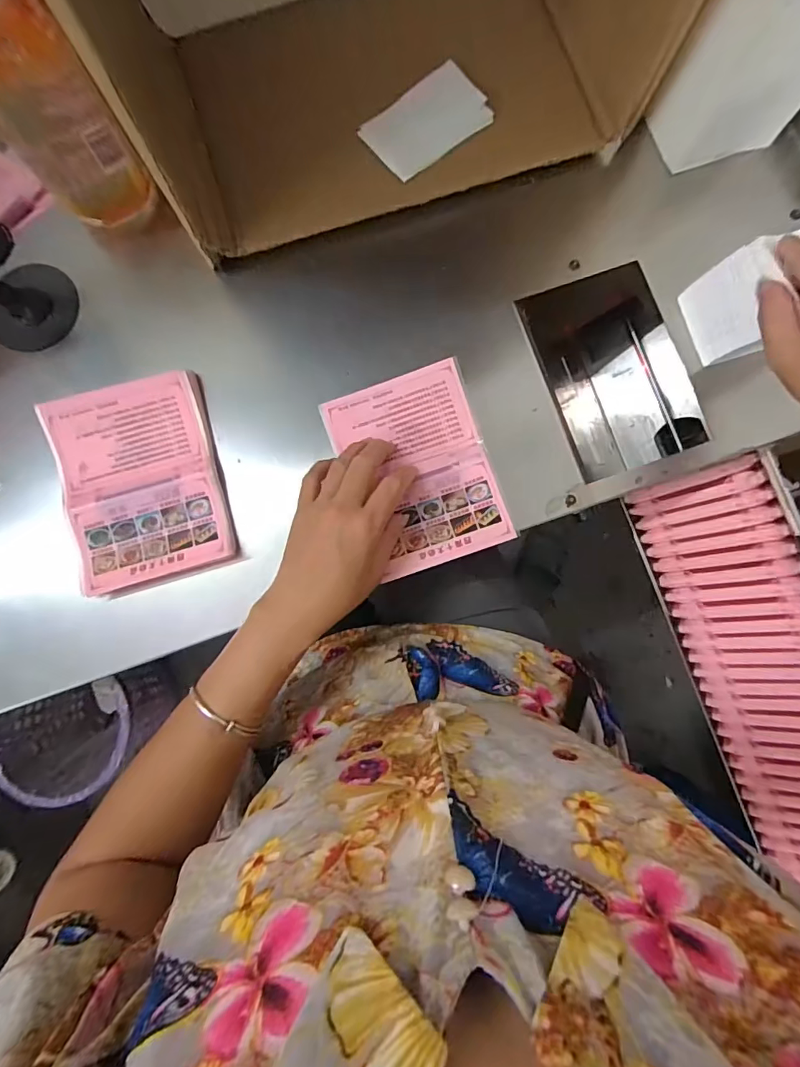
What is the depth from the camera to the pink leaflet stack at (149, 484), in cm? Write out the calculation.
Opposite edges: (115, 384), (165, 580)
True size across the view ~ 16.6 cm
Apparent size = sqrt((165 - 115)**2 + (580 - 384)**2) = 202 px
Focal length ~ 470 px
Depth = focal length * true size / apparent size = 470 * 16.6 / 202 = 38.6 cm
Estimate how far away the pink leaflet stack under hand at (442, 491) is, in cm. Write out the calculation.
Opposite edges: (385, 381), (450, 562)
True size across the view ~ 16.2 cm
Apparent size = sqrt((450 - 385)**2 + (562 - 381)**2) = 192 px
Depth = focal length * true size / apparent size = 470 * 16.2 / 192 = 39.7 cm
